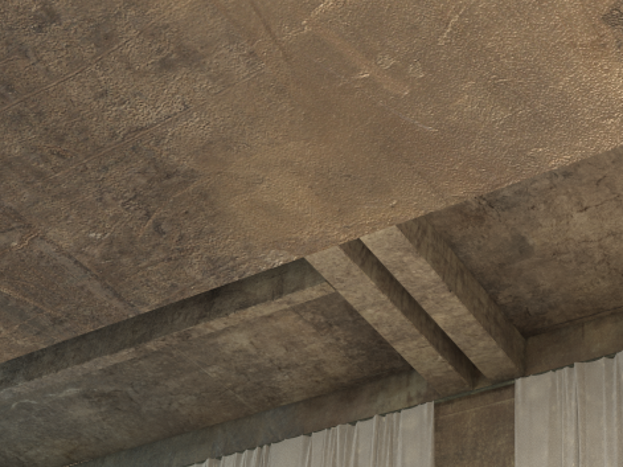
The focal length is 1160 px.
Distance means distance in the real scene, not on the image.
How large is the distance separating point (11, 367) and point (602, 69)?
1275 centimetres

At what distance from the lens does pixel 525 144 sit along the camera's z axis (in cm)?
374

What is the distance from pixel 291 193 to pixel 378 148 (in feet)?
1.21

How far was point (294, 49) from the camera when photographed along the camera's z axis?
3.55m

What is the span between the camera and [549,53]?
3.46 metres

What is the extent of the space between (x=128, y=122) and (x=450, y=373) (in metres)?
10.3

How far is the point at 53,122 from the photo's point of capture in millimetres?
3875

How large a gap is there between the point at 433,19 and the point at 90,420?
1385cm

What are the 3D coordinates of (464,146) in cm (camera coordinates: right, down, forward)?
(48, -27, 377)

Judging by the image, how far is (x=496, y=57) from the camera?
3.49 metres

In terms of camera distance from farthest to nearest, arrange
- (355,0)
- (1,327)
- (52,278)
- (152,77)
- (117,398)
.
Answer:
(117,398)
(1,327)
(52,278)
(152,77)
(355,0)

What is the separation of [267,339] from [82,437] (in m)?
4.00

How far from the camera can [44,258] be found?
4423 millimetres

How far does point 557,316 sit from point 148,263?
9.87m

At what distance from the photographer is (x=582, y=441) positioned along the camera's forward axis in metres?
12.4

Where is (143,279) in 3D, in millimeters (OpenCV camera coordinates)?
(-626, 177, 4465)

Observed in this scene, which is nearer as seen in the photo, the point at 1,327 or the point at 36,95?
the point at 36,95

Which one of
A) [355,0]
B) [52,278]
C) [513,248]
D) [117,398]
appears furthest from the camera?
[117,398]

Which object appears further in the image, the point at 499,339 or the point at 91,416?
the point at 91,416

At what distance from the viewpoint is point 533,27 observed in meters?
3.39

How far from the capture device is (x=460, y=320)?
42.3 feet

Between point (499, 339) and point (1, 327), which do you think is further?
point (499, 339)

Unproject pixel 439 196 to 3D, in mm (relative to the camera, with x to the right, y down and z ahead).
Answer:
(427, -120, 3955)
